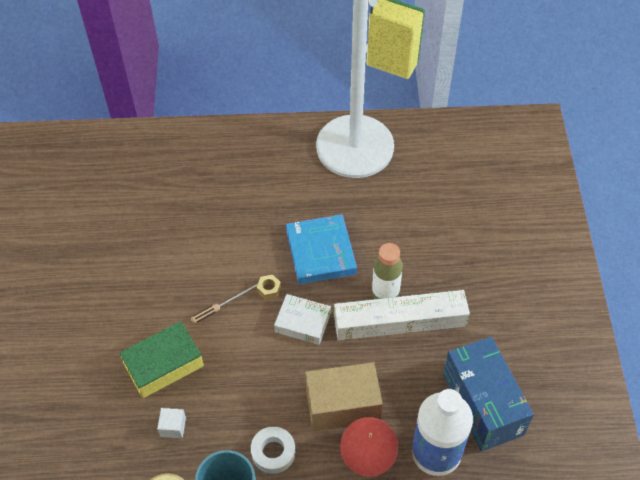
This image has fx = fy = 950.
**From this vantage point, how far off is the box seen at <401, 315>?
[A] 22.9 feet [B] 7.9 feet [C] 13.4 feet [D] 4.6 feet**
D

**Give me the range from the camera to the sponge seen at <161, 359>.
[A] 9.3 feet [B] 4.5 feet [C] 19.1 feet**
B

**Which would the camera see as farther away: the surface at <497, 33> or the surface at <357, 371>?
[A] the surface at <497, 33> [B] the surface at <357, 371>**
A

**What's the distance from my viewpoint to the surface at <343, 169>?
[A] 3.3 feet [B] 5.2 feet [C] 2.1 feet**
B

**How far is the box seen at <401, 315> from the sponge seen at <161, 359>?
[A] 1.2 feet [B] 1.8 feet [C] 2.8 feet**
A

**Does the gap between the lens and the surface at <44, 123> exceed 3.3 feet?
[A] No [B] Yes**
B

